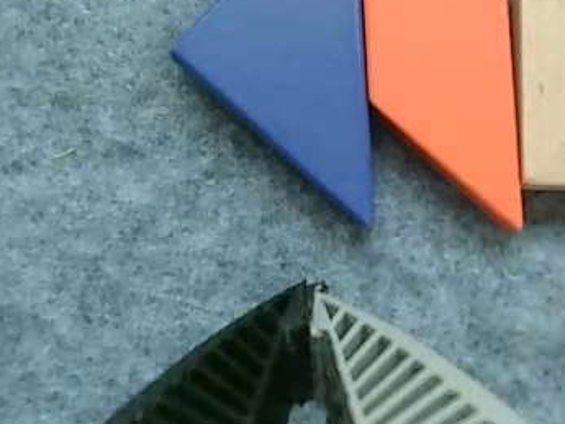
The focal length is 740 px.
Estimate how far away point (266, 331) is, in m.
0.117
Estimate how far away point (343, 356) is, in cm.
10.6
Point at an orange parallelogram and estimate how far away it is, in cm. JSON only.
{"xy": [441, 82], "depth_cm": 12.7}
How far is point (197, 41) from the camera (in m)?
0.127
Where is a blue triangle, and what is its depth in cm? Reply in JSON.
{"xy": [277, 49], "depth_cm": 12.7}
